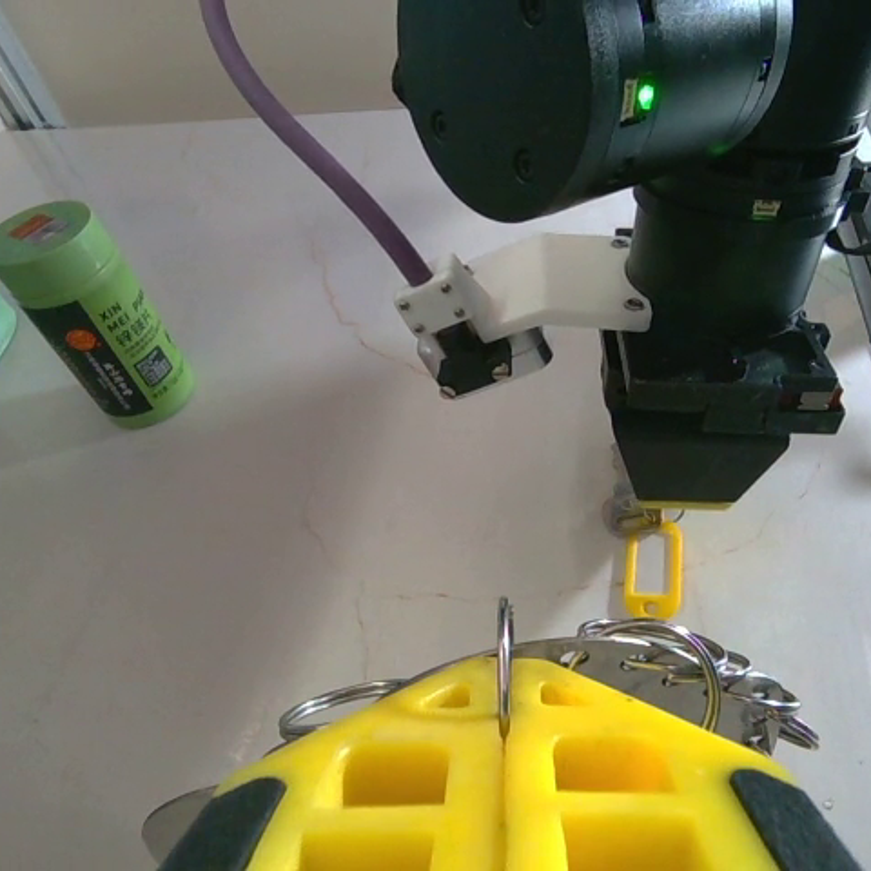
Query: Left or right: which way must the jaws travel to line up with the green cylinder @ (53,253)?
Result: left
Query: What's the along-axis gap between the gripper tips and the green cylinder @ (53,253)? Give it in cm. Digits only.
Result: 23.5
